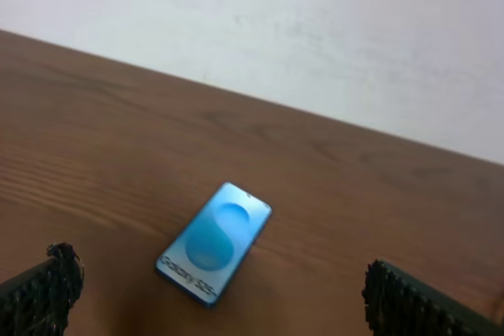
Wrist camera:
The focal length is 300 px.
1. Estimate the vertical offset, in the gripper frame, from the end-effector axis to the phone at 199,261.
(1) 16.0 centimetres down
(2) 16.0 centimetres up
(1)
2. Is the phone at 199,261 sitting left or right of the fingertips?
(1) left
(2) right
(1)
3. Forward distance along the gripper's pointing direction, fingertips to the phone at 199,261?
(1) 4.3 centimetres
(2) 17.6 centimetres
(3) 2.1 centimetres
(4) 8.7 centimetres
(2)
